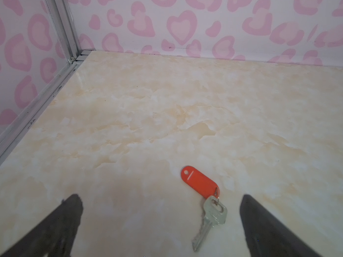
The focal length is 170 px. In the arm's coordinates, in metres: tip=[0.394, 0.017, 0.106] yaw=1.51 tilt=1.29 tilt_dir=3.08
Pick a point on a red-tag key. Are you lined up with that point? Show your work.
Red-tag key: pixel (199, 185)
Going straight down, the gripper lands at: (154, 244)
Offset right in the image ≈ 0.053 m
Offset up in the image ≈ 0.052 m
Image right, in the arm's axes = (cos(yaw), sin(yaw)) = (cos(1.51), sin(1.51)) = (0.061, 0.998)
Image up, in the arm's axes = (-sin(yaw), cos(yaw)) = (-0.998, 0.061)
Move = offset right · image right + offset up · image up = 0.053 · (0.061, 0.998) + 0.052 · (-0.998, 0.061) = (-0.049, 0.056) m
Target = tip + move = (0.394, 0.017) + (-0.049, 0.056) = (0.345, 0.073) m
Length of the move = √((-0.049)² + 0.056²) = 0.074 m
Lined up (within 0.02 m)? 0.074 ≥ 0.02, so no
